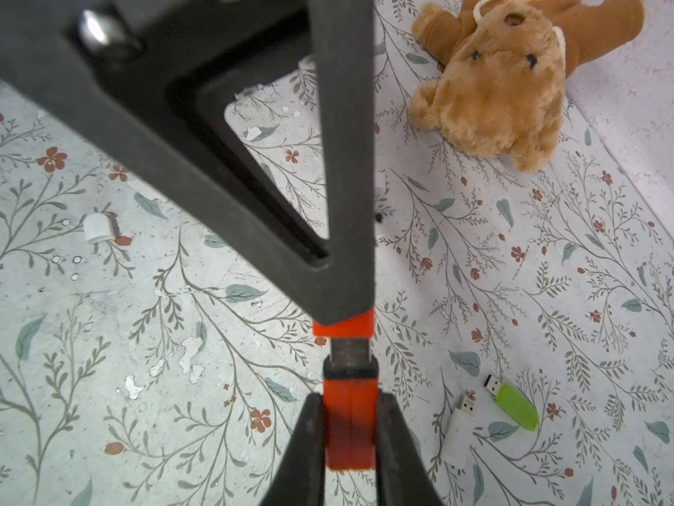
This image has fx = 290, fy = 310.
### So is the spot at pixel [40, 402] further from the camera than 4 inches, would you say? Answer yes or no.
yes

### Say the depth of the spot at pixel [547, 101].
0.244 metres

